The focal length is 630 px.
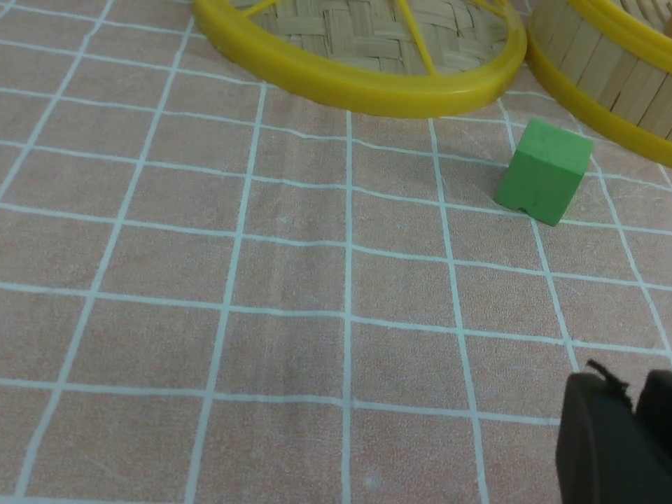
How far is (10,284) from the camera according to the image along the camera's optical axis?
0.805 feet

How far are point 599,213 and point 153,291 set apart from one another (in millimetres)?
230

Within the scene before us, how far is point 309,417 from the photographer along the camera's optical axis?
0.742 ft

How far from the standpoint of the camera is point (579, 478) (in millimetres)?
99

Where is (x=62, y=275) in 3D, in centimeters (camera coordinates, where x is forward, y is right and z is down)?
(25.2, -10.5, 0.9)

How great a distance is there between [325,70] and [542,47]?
159 mm

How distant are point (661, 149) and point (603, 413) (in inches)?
12.80

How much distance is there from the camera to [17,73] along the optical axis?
334 millimetres

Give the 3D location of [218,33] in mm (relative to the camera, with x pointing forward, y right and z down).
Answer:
(369, -67, -125)

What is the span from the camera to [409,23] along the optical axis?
373mm

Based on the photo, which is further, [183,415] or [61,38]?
[61,38]

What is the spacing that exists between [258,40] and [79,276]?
0.562 ft

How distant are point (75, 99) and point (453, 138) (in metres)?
0.198

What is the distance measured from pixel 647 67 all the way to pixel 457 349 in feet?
0.700

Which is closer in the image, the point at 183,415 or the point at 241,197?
the point at 183,415

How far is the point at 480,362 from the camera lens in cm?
25.4

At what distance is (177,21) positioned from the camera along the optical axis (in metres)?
0.394

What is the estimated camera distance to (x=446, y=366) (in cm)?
25.1

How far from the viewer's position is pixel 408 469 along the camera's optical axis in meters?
0.219

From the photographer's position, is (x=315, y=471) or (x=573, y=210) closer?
(x=315, y=471)

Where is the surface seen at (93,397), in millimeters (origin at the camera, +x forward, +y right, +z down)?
(219, -81, 49)
